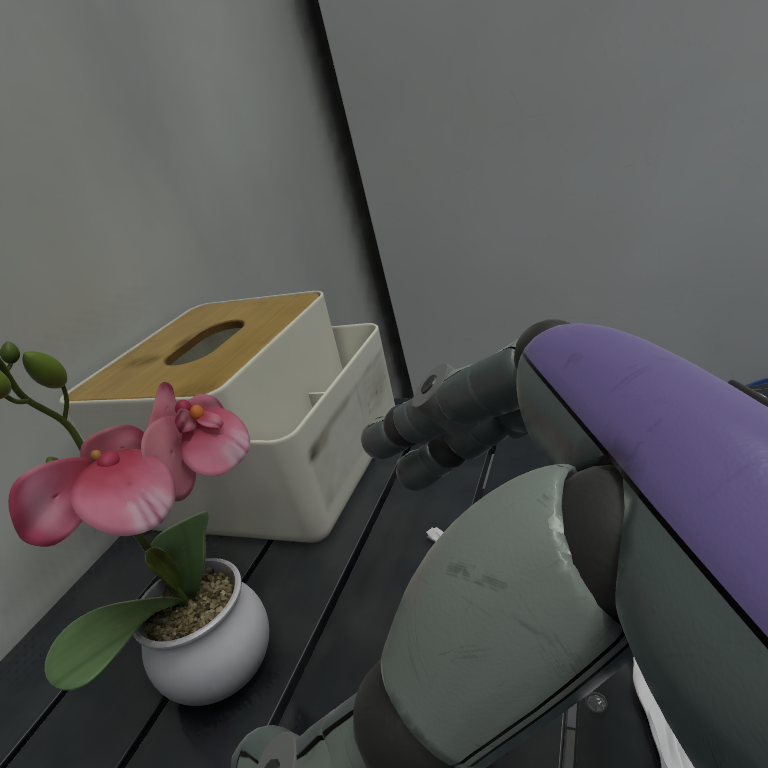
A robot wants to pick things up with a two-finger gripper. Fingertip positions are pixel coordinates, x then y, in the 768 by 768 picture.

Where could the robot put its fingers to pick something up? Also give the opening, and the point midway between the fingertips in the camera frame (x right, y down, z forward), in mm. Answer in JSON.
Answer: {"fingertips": [[26, 698], [244, 566]], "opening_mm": 87, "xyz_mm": [-94, 95, 233]}

